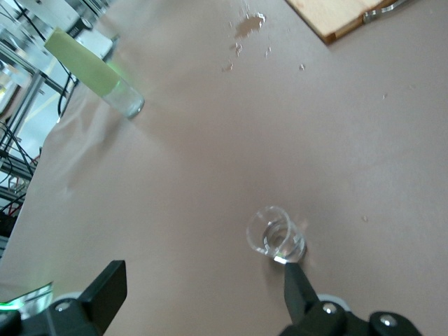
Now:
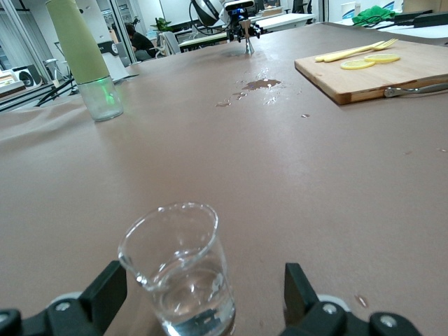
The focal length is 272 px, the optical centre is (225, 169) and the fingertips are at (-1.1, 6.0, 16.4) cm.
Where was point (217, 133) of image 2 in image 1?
[239, 107]
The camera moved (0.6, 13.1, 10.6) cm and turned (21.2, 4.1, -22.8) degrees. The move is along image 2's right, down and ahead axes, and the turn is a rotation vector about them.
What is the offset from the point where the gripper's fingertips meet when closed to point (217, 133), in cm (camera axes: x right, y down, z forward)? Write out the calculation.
Same point in image 1: (239, 107)
Lens distortion: small
With the camera's turn undone = (239, 107) rotated by (-21.2, -4.1, 22.8) degrees = (223, 213)
Parallax in y = 213 − 133 = 80 px
Pixels from centre = 213 − 169 = 44 px
Depth = (focal length × move down − pixels from centre × move ahead) / parallax = (272 × 13.1 − 44 × 10.6) / 80 = (3563.2 − 466.4) / 80 = 3096.8 / 80 = 38.7 cm
Right of the camera = (x − centre x) × depth / focal length = (217 − 225) × 38.7 / 272 = -1.1 cm
Down from the camera = (y − centre y) × depth / focal length = (133 − 169) × 38.7 / 272 = -5.1 cm
From the fingertips = (right, down, depth) − fingertips = (-1.1, -5.1, 38.7) − (-1.1, 6.0, 16.4) = (0.0, -11.1, 22.3) cm
Between the fingers? no
